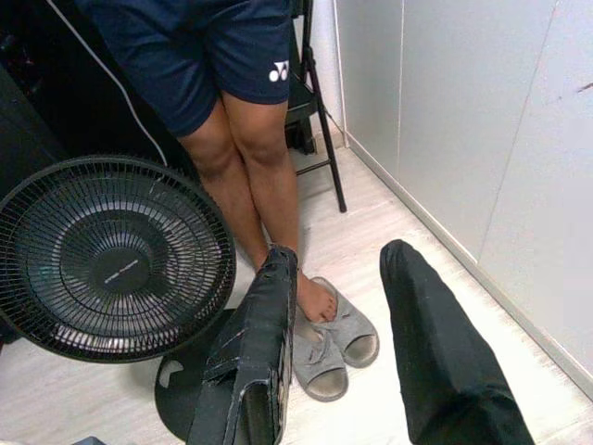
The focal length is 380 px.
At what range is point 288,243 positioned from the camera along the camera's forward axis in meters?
0.92

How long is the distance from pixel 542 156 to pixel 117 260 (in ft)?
2.23

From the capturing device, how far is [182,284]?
605 millimetres

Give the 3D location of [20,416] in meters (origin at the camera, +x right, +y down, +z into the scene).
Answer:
(-0.661, 0.460, 0.906)

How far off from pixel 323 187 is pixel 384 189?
0.20 meters

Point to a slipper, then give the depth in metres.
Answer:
(335,339), 0.868 metres

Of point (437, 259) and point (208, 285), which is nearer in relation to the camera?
point (208, 285)

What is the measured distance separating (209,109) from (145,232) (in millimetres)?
271

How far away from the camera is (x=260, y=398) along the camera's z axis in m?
0.06

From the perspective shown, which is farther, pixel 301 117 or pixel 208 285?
pixel 301 117

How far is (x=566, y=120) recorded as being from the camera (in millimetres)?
550

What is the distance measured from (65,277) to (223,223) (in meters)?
0.24

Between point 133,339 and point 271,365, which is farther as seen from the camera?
point 133,339

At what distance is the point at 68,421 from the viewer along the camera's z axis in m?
0.87

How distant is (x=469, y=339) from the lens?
68 millimetres

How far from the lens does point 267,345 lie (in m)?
0.07

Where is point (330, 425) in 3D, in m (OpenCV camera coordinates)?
(0.064, 0.415, 0.780)

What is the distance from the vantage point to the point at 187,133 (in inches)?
27.72
